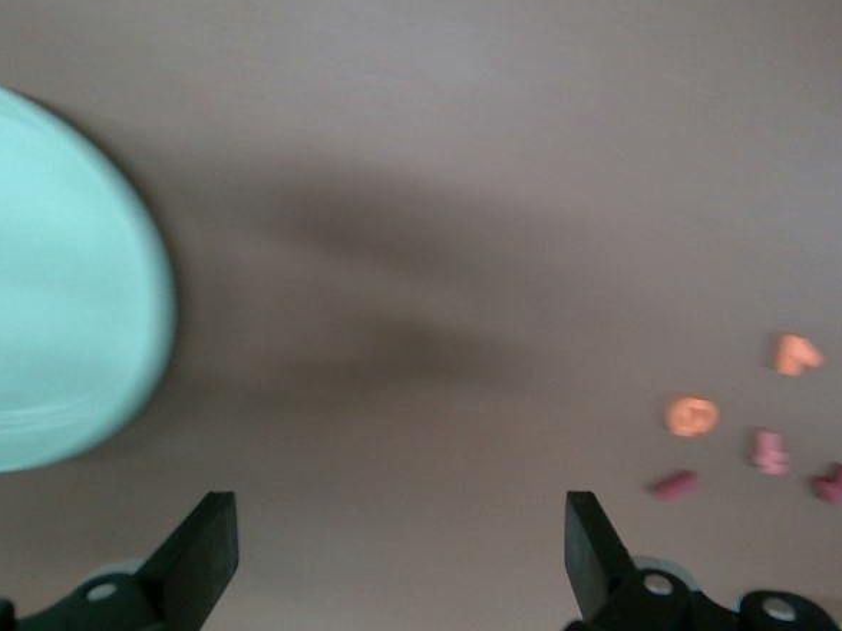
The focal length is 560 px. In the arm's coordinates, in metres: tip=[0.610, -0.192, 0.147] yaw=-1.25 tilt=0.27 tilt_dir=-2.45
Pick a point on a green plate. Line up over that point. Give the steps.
Green plate: pixel (75, 294)
Where the gripper would land: (390, 313)
Error right in the image ≈ -0.160 m
Error up in the image ≈ 0.023 m
Image right, in the arm's axes = (cos(yaw), sin(yaw)) = (cos(-1.25), sin(-1.25)) = (0.315, -0.949)
Image up, in the arm's axes = (-sin(yaw), cos(yaw)) = (0.949, 0.315)
Move = error right × image right + error up × image up = -0.160 × (0.315, -0.949) + 0.023 × (0.949, 0.315) = (-0.029, 0.159) m
Target = tip + move = (0.610, -0.192) + (-0.029, 0.159) = (0.581, -0.033) m
Distance to move = √((-0.029)² + 0.159²) = 0.162 m
Lined up before moving (within 0.02 m)? 0.162 ≥ 0.02, so no
